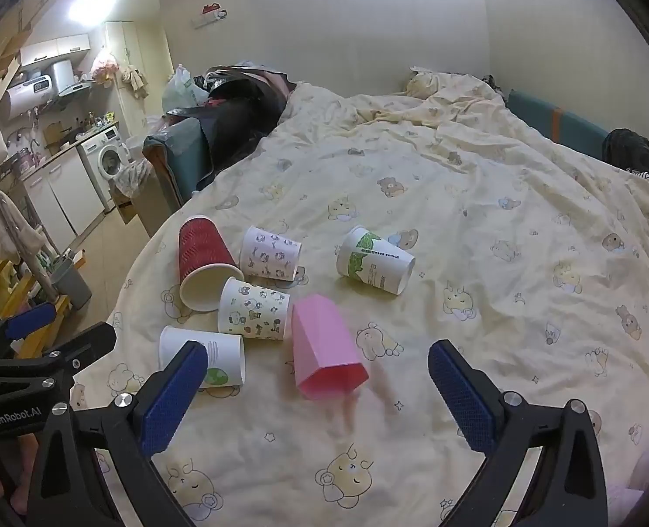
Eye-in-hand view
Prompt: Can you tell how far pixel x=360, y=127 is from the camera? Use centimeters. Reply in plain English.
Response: Pixel x=360, y=127 lies at roughly 93.3 cm from the camera.

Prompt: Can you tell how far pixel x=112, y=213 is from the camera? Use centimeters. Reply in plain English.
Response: Pixel x=112, y=213 lies at roughly 196.4 cm from the camera.

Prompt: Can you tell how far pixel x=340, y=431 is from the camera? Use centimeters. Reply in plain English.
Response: Pixel x=340, y=431 lies at roughly 21.1 cm from the camera.

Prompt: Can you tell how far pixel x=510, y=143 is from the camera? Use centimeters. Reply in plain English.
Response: Pixel x=510, y=143 lies at roughly 61.9 cm from the camera.

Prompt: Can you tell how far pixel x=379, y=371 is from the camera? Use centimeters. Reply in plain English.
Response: Pixel x=379, y=371 lies at roughly 25.6 cm from the camera.

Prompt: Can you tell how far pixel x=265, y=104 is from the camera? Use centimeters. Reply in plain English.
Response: Pixel x=265, y=104 lies at roughly 101.5 cm from the camera.

